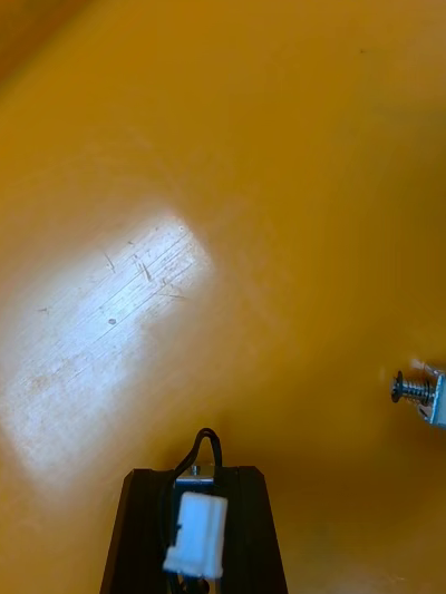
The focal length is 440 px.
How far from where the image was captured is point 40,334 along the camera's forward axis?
11.2cm

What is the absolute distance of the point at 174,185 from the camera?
0.346 feet

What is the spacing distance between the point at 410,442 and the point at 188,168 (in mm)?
82

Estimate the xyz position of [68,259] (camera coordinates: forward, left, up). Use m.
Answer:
(0.110, 0.040, 0.010)

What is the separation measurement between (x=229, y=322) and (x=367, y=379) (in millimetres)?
34

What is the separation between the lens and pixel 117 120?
106 millimetres

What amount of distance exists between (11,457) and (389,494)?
9.5 centimetres

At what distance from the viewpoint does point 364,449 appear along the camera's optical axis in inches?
4.07

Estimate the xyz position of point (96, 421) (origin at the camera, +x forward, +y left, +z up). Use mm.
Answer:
(112, 32, -32)

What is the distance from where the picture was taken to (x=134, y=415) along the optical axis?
11.0 cm

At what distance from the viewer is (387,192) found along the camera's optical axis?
0.10m

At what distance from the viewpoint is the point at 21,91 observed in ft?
0.36

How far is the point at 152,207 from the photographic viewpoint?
0.349 ft

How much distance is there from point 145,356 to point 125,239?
30 millimetres
